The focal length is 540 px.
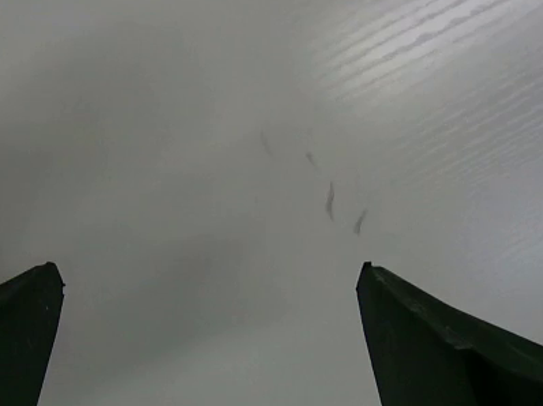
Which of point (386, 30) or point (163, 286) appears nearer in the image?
point (386, 30)

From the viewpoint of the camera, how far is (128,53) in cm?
23.5

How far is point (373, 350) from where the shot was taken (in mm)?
138

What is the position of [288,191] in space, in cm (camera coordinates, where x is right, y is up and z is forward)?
(0.8, 0.5, 25.2)

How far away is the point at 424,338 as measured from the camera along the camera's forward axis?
102 millimetres

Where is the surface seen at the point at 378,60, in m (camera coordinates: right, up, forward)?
(0.047, 0.062, 0.239)

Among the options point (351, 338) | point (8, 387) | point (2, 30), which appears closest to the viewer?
point (8, 387)

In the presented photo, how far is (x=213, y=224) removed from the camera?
0.834ft

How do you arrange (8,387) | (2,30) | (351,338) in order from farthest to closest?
1. (351,338)
2. (2,30)
3. (8,387)

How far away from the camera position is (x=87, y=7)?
0.754ft

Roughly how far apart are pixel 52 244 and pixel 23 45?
9.4cm

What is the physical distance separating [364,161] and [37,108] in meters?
0.15

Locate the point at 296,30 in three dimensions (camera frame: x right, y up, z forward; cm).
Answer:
(1.1, 7.5, 23.5)

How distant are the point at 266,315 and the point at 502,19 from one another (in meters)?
0.17

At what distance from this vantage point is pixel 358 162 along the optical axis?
9.82 inches

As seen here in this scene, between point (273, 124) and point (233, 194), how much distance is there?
0.04 metres

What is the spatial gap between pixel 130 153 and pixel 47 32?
2.55 inches

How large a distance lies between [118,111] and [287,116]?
7.7cm

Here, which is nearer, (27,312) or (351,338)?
(27,312)

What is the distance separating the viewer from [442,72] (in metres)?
0.24

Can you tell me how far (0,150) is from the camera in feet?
0.80

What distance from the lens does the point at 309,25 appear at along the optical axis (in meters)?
0.23

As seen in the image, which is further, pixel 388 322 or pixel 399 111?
pixel 399 111
